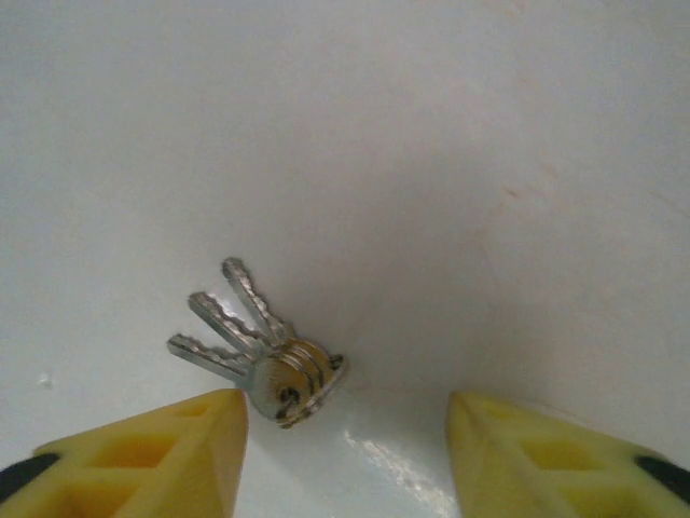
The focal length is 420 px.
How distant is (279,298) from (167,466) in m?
0.05

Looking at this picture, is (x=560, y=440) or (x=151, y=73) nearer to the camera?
(x=560, y=440)

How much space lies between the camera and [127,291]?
0.11 meters

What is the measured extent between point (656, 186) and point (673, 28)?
1.15 inches

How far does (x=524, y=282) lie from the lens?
9.0 cm

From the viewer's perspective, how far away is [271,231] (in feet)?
0.33

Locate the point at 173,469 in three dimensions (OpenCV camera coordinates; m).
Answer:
(-0.024, 0.031, 0.061)

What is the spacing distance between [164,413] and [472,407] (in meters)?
0.06

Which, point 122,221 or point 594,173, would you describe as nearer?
point 594,173

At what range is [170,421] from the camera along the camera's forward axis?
7.5 cm

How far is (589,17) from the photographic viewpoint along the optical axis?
3.20 inches

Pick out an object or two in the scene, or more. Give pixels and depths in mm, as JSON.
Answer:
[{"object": "key", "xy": [274, 362], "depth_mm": 98}, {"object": "white table", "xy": [431, 130], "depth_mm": 89}]

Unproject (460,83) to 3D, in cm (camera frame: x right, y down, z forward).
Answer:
(2.5, -3.6, 8.7)

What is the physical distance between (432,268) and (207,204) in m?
0.06

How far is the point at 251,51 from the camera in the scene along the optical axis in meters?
0.09

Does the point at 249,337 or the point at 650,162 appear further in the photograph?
the point at 249,337

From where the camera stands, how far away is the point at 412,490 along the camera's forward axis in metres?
0.10

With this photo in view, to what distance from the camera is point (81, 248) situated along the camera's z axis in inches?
4.31
